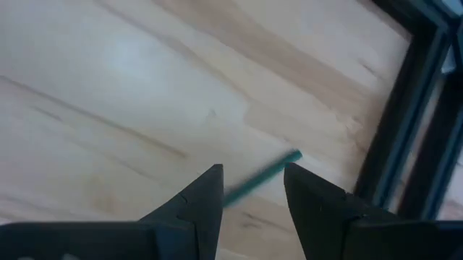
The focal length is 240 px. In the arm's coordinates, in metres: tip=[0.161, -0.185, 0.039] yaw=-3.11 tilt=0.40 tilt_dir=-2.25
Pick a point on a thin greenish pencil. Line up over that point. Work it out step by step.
Thin greenish pencil: at (260, 178)
Spot straight below the gripper: (224, 152)
Error right in the image ≈ 0.026 m
Error up in the image ≈ -0.020 m
Image right, in the arm's axes = (cos(yaw), sin(yaw)) = (cos(-3.11), sin(-3.11)) = (-1.000, -0.032)
Image up, in the arm's axes = (-sin(yaw), cos(yaw)) = (0.032, -1.000)
Move = error right × image right + error up × image up = 0.026 × (-1.000, -0.032) + (-0.020) × (0.032, -1.000) = (-0.027, 0.019) m
Target = tip + move = (0.161, -0.185) + (-0.027, 0.019) = (0.134, -0.166) m
Distance to move = √((-0.027)² + 0.019²) = 0.033 m
Lined up before the move (within 0.02 m)? 0.033 ≥ 0.02, so no
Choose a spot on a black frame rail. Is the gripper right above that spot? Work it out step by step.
Black frame rail: at (405, 137)
Spot straight below the gripper: (224, 152)
Error right in the image ≈ 0.149 m
Error up in the image ≈ 0.008 m
Image right, in the arm's axes = (cos(yaw), sin(yaw)) = (cos(-3.11), sin(-3.11)) = (-1.000, -0.032)
Image up, in the arm's axes = (-sin(yaw), cos(yaw)) = (0.032, -1.000)
Move = error right × image right + error up × image up = 0.149 × (-1.000, -0.032) + 0.008 × (0.032, -1.000) = (-0.149, -0.013) m
Target = tip + move = (0.161, -0.185) + (-0.149, -0.013) = (0.012, -0.198) m
Distance to move = √((-0.149)² + (-0.013)²) = 0.150 m
Lined up (within 0.02 m)? 0.150 ≥ 0.02, so no
